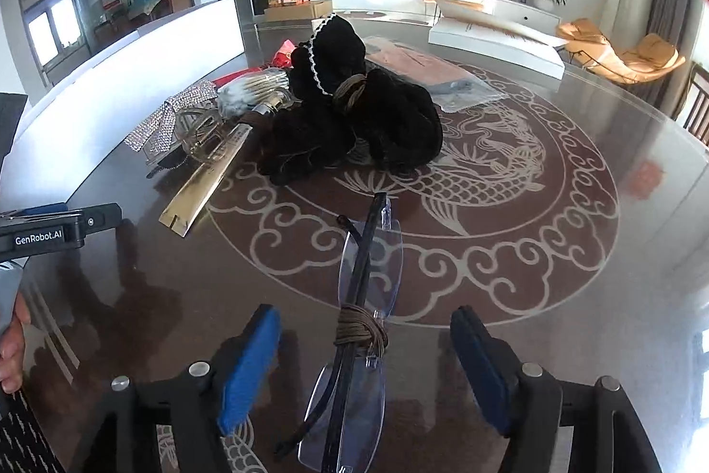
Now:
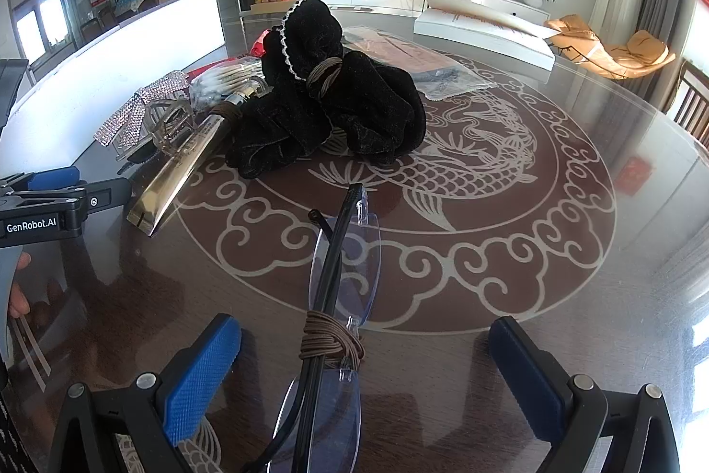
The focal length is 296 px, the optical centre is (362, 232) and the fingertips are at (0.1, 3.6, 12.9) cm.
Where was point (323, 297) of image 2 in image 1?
[354, 291]
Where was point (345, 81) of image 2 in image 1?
[369, 97]
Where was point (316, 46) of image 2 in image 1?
[342, 64]
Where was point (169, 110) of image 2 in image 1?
[200, 119]
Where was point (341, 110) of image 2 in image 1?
[366, 125]
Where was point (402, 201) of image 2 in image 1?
[420, 208]
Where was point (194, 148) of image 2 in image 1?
[224, 155]
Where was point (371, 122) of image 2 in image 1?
[393, 136]
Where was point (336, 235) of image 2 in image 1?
[365, 238]
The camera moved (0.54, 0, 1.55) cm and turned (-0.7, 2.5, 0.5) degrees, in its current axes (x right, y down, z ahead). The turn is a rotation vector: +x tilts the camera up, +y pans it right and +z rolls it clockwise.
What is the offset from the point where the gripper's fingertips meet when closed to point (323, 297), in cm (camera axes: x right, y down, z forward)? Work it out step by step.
Match in image 1: (354, 291)
Lens distortion: small
Without the rotation = (354, 291) rotated by (0.7, -2.5, -0.5) degrees = (342, 287)
Shift in x = 342 − 323 = 19 px
Pixels from centre = 342 − 362 = -20 px
Depth = (focal length × move right − pixels from centre × move ahead) ÷ shift = (296 × 0.54 − (-20) × 1.55) ÷ 19 = (159.84 − (-31)) ÷ 19 = 190.84 ÷ 19 = 10.0 cm
Right of the camera = (x − centre x) × depth ÷ focal length = (323 − 362) × 10.0 ÷ 296 = -1.3 cm
Down from the camera = (y − centre y) × depth ÷ focal length = (297 − 232) × 10.0 ÷ 296 = 2.2 cm
From the fingertips = (right, down, depth) − fingertips = (-1.3, 2.2, 10.0) − (0.1, 3.6, 12.9) = (-1.4, -1.4, -2.9) cm
Is that point where the fingertips would close? no
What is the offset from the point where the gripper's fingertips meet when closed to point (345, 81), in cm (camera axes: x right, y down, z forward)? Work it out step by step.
Match in image 1: (369, 97)
Lens distortion: too large to triangulate
Estimated depth ≈ 13.5 cm
Right of the camera ≈ -0.9 cm
Down from the camera ≈ -7.6 cm
From the fingertips = (right, down, depth) − fingertips = (-0.9, -7.6, 13.5) − (0.1, 3.6, 12.9) = (-1.0, -11.2, 0.6) cm
Is that point where the fingertips would close? no
